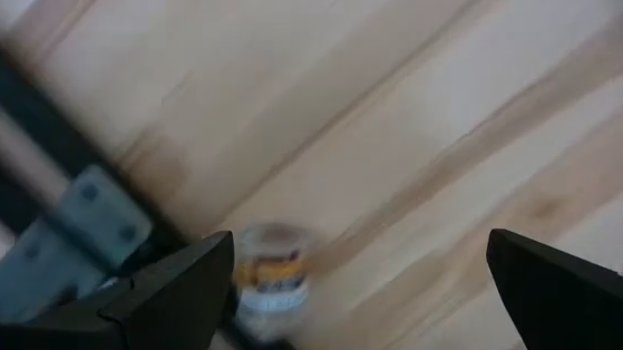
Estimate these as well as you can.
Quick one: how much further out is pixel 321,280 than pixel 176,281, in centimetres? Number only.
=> 15.5
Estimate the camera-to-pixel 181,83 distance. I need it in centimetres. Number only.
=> 21.6
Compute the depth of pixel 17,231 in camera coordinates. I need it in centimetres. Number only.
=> 22.4
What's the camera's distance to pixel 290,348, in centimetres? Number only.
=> 23.7
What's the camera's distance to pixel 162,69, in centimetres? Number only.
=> 21.5
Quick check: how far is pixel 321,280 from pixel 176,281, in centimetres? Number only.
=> 16.6
